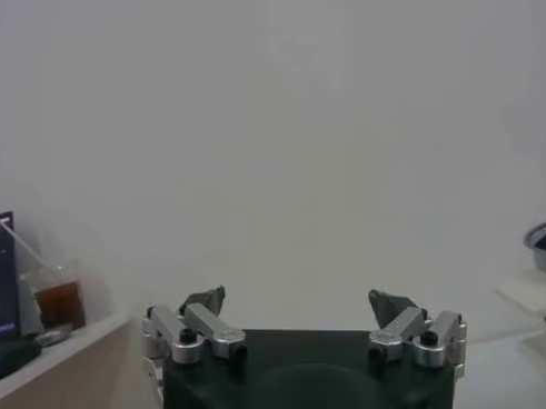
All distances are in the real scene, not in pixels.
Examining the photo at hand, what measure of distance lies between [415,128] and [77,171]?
0.658 metres

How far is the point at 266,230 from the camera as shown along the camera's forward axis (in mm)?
677

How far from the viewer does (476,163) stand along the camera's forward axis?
2.014 feet

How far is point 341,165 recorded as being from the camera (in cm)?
65.2

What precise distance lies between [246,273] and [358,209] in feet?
0.780

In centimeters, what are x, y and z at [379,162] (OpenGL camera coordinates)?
(18.8, 7.3, -64.1)

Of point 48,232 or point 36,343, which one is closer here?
point 36,343

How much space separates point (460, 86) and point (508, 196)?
0.204 meters

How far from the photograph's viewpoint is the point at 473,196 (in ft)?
2.015

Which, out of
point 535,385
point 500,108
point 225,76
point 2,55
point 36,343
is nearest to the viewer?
point 535,385

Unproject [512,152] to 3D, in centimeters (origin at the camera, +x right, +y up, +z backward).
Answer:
(40.3, 8.7, -60.5)

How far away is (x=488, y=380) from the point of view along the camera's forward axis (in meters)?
0.491

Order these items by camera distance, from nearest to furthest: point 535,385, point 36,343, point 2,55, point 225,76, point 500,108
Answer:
point 535,385 < point 36,343 < point 500,108 < point 225,76 < point 2,55

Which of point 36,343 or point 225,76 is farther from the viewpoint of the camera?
point 225,76

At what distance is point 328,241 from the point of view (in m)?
0.657

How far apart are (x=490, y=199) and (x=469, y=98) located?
0.577 feet

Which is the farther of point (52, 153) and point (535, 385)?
point (52, 153)

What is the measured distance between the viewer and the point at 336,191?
65.4 cm

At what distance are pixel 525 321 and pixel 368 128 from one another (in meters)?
0.420

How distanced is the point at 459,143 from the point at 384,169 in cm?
13.3

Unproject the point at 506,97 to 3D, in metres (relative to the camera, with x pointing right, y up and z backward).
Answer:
(0.395, 0.181, -0.608)

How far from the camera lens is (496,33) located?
61.4cm

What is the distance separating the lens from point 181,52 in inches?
27.97
